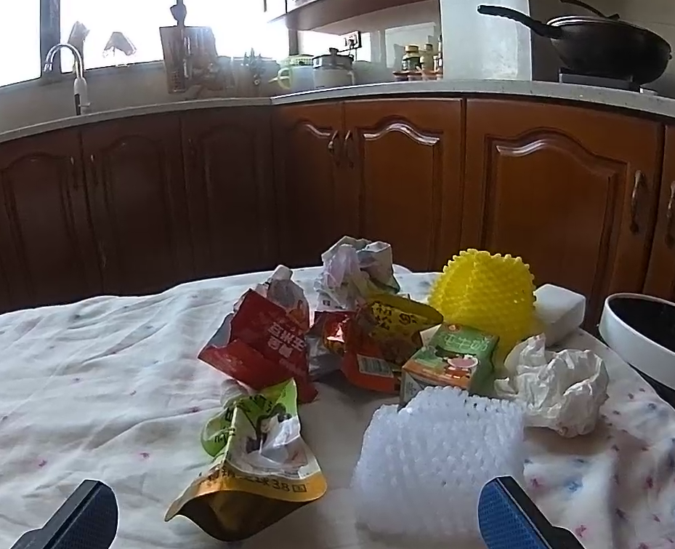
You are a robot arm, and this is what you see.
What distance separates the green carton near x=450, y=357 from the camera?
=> 30.3 cm
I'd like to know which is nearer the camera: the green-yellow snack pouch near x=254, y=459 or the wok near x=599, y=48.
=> the green-yellow snack pouch
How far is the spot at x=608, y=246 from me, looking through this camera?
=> 72.3 cm
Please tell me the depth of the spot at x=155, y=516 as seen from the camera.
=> 19.1 cm
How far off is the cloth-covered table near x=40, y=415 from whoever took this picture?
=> 26.5 cm
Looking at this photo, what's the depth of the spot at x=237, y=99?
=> 155.3 cm
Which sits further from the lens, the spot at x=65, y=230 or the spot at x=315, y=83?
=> the spot at x=315, y=83
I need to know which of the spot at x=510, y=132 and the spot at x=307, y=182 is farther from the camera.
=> the spot at x=307, y=182
